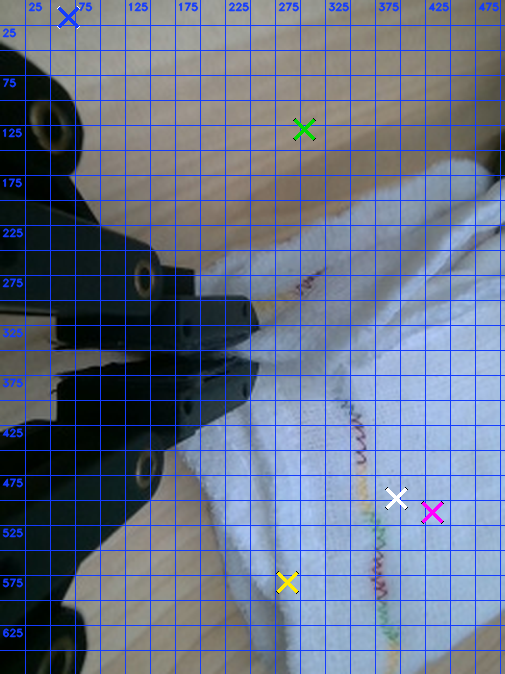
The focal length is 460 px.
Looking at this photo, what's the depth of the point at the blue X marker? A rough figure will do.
About 9 centimetres from the camera.
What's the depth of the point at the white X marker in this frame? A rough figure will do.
Depth: 13 centimetres.
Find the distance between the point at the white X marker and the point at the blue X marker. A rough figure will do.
Best guess: 14 centimetres.
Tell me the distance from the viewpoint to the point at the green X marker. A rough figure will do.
That's 12 centimetres.
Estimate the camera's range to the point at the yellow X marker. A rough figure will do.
About 11 centimetres.
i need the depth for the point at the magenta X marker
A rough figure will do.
The depth is 14 centimetres.
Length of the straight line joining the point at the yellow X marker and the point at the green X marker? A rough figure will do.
Best guess: 11 centimetres.
